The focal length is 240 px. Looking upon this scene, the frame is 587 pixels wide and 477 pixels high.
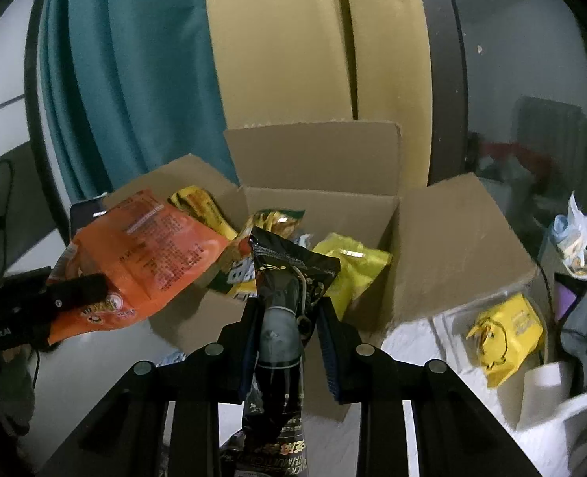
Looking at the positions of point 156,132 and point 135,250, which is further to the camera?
point 156,132

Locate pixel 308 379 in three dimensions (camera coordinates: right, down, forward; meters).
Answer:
(0.013, 0.116, 0.174)

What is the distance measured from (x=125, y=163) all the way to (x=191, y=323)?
0.392 metres

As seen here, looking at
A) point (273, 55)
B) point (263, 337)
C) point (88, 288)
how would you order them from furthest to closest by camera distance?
point (273, 55)
point (88, 288)
point (263, 337)

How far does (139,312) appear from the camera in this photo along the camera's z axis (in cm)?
13.0

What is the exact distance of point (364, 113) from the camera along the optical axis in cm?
26.3

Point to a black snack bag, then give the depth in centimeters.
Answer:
(287, 274), 11.0 centimeters

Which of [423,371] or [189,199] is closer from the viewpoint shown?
[423,371]

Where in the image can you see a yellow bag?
(508, 333)

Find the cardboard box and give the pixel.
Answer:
(449,250)

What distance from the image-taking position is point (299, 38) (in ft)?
0.725

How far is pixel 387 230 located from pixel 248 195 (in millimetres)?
243

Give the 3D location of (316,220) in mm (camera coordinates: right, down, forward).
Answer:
(38, -30, 393)

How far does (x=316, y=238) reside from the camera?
409mm

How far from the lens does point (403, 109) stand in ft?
0.773

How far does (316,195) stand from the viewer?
0.371 metres

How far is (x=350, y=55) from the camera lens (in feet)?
0.733

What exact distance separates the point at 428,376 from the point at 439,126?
349mm

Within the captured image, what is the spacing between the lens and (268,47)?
9.52 inches

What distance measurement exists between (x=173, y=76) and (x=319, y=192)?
326mm
